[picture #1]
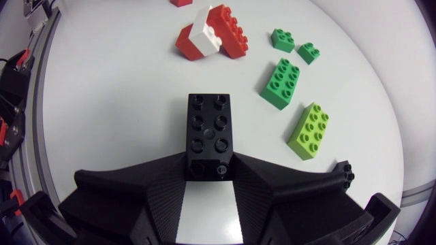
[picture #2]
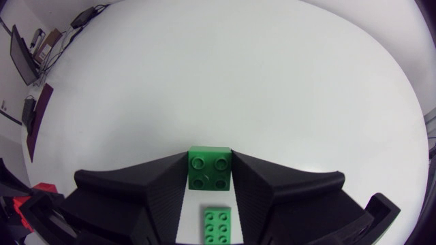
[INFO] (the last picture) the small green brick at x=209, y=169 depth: 100 millimeters
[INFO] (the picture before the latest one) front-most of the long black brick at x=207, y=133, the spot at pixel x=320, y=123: The long black brick at x=207, y=133
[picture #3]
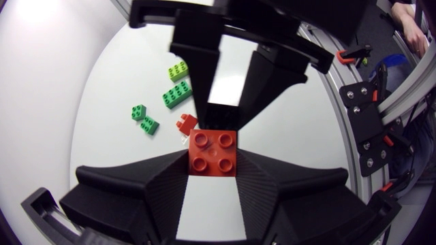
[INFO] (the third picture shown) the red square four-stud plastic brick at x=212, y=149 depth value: 100 millimeters
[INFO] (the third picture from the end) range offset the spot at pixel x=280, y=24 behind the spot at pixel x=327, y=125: 77 millimeters
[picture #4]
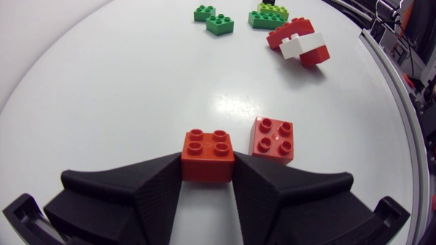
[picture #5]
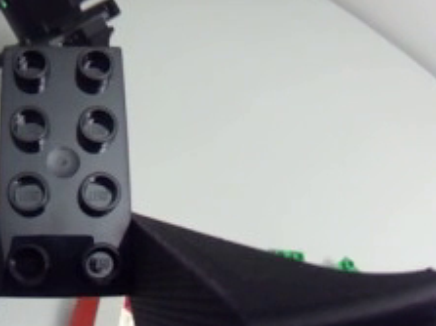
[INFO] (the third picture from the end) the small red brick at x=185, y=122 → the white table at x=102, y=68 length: 588 millimeters
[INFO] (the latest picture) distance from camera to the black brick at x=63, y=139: 105 millimeters
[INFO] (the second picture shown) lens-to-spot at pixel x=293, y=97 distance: 211 millimeters
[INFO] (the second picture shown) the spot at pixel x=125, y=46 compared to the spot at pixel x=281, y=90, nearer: The spot at pixel x=281, y=90
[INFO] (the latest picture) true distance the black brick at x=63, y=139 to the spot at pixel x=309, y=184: 354 millimeters
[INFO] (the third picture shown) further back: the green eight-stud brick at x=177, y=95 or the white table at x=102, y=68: The white table
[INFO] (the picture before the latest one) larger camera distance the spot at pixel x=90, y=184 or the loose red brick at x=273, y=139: The loose red brick at x=273, y=139
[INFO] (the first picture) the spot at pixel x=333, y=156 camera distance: 159 millimeters
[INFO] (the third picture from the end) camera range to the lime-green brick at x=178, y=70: 345 millimeters
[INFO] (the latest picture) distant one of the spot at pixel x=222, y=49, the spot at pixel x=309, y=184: The spot at pixel x=222, y=49
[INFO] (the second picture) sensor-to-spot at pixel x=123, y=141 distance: 229 millimeters
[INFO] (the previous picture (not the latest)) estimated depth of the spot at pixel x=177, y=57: 192 millimeters
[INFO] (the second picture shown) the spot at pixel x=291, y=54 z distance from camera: 239 millimeters
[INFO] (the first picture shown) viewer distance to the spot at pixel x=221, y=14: 135 millimeters
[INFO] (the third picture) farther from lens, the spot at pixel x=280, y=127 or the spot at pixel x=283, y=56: The spot at pixel x=280, y=127
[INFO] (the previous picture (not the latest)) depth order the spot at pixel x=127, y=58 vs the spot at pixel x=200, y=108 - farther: The spot at pixel x=127, y=58
